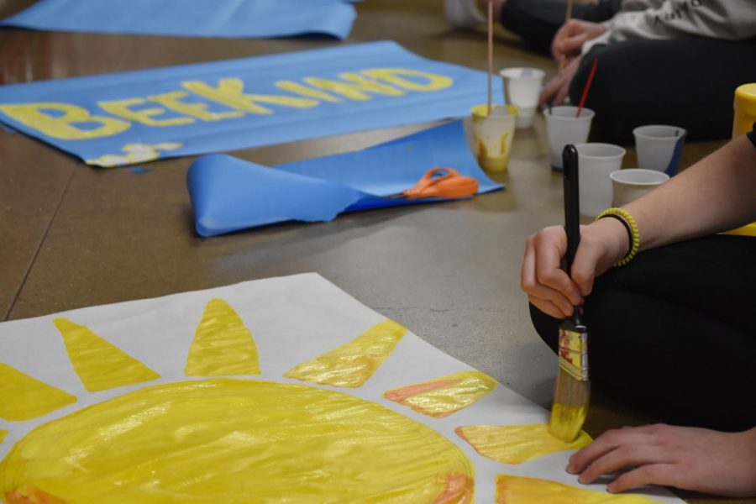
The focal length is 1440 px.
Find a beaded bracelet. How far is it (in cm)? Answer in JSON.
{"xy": [628, 228], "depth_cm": 143.8}
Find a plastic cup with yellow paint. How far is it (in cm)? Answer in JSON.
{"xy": [493, 135], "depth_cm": 214.4}
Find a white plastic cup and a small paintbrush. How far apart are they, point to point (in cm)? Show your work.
White plastic cup: pixel (596, 175), depth ≈ 195.9 cm
Small paintbrush: pixel (571, 328), depth ≈ 136.1 cm
Gap in the image plane ≈ 20.9 cm
Depth gap = 195.9 - 136.1 = 59.8 cm
Distance = √(gap in the image plane² + depth gap²) = √(20.9² + 59.8²) = 63.3 cm
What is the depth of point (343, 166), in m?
2.104
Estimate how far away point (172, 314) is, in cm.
164.8
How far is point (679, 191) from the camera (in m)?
1.444
